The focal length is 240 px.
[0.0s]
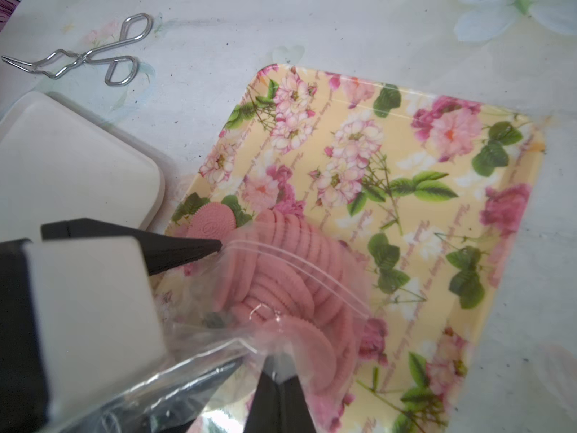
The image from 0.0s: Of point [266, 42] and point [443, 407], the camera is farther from point [266, 42].
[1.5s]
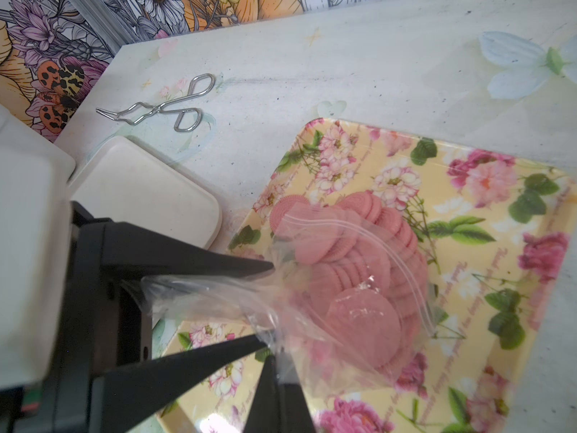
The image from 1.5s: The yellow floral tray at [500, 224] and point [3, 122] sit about fifty-nine centimetres from each other.
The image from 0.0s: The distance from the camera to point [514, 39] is twenty centimetres.
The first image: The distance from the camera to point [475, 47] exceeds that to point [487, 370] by seven centimetres.
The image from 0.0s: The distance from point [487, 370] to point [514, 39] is twenty-two centimetres.
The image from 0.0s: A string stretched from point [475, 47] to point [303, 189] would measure seventeen centimetres.
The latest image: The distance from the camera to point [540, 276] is fifteen centimetres.
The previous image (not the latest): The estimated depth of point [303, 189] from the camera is nineteen centimetres.
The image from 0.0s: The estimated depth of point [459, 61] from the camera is twenty centimetres.
